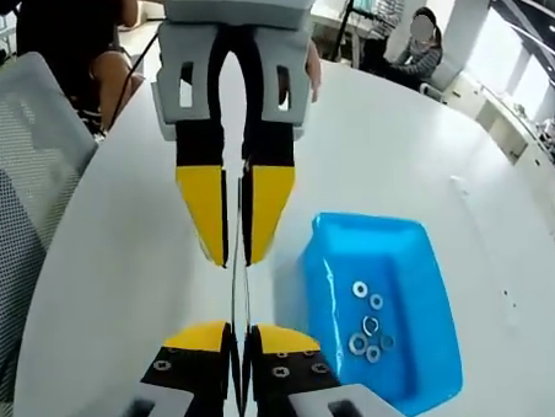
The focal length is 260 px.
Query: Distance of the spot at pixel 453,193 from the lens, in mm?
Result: The depth is 391 mm.
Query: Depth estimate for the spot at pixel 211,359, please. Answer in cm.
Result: I'd estimate 8 cm.
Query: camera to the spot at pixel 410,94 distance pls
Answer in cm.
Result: The spot at pixel 410,94 sits about 70 cm away.
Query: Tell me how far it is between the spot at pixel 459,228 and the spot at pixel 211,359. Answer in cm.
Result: I'd say 41 cm.
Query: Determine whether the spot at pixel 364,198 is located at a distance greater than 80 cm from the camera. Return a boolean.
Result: False
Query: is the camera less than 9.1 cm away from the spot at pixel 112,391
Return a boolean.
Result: False
